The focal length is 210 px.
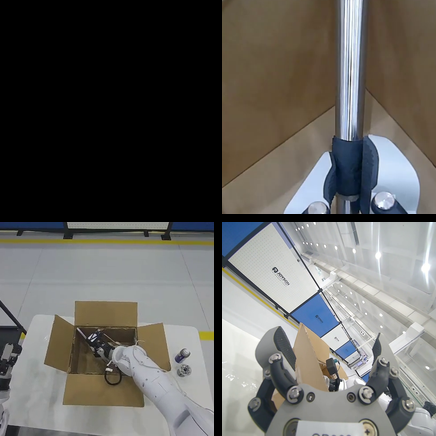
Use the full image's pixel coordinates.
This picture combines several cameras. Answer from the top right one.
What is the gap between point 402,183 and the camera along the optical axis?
0.088 m

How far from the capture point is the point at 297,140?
0.779ft

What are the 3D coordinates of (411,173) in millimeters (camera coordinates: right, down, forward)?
(37, 31, 91)

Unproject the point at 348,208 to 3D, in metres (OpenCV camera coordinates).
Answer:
(0.010, 0.061, 0.119)

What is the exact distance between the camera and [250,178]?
0.229m

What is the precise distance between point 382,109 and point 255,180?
0.510 feet

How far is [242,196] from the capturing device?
22.1cm

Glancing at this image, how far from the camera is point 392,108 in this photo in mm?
221

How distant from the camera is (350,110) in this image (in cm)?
11.3

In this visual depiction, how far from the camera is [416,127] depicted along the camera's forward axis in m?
0.196

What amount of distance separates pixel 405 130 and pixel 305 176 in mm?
114

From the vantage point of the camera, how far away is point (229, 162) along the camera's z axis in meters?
0.211

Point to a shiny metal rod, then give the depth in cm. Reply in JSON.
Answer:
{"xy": [350, 40], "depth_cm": 10.7}

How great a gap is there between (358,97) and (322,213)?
0.059 metres
